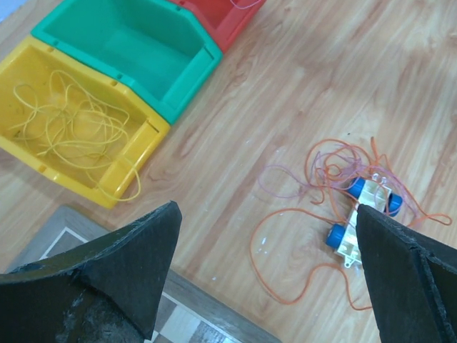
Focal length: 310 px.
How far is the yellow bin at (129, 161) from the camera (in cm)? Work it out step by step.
Physical size ≈ 11.9 cm
Opposite edges: (32, 167), (92, 70)
Apparent size = √((92 − 32)² + (167 − 70)²) = 114 px
Depth = focal length × physical size / apparent size = 310 × 11.9 / 114 = 32.4 cm
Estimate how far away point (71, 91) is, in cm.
39.1
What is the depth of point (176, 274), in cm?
32.5
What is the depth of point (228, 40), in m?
0.41
